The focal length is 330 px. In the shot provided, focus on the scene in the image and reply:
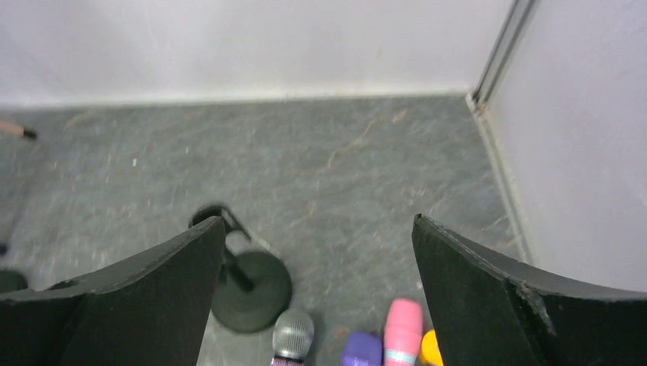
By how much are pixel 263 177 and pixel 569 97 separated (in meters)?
0.45

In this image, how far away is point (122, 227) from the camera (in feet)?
1.75

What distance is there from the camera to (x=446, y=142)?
0.58 meters

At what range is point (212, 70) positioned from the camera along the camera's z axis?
648 mm

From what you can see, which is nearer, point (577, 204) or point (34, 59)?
point (577, 204)

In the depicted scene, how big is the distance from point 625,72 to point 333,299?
416mm

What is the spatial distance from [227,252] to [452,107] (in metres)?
0.49

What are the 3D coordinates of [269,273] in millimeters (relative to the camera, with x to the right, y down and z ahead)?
(-72, 124, 457)

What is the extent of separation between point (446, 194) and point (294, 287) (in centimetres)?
27.8

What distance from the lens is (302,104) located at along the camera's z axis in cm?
65.5

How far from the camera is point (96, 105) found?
27.47 inches

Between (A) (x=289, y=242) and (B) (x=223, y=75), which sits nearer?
(A) (x=289, y=242)

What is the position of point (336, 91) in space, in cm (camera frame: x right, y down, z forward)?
(2.9, -18.7, 66.8)

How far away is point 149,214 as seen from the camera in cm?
54.2

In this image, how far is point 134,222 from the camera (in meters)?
0.54

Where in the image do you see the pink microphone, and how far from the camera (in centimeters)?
(402, 332), 38.3 centimeters

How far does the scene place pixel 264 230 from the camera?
0.51 meters

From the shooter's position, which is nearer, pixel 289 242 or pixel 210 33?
pixel 289 242
